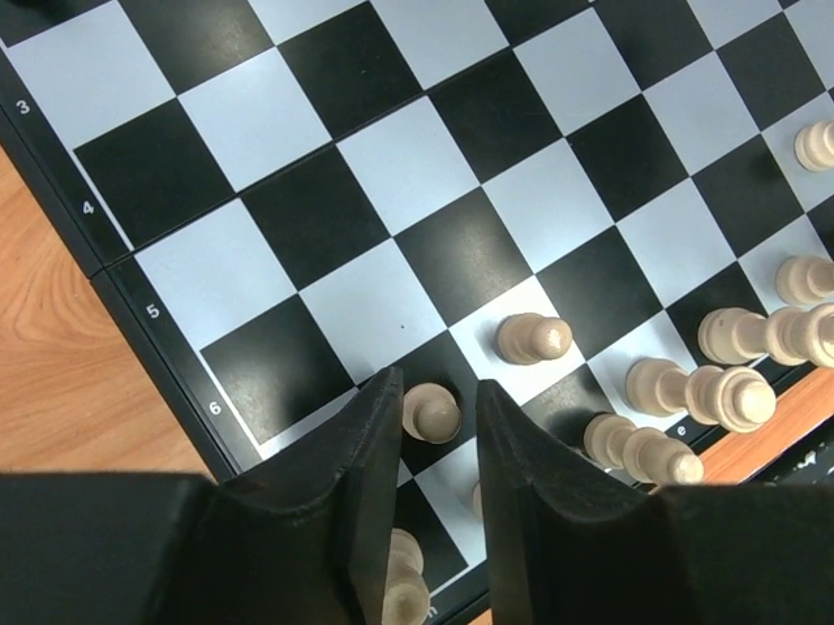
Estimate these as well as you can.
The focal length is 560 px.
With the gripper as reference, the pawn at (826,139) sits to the right.
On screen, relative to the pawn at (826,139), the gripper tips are lower.
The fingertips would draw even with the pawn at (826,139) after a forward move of 8 cm.
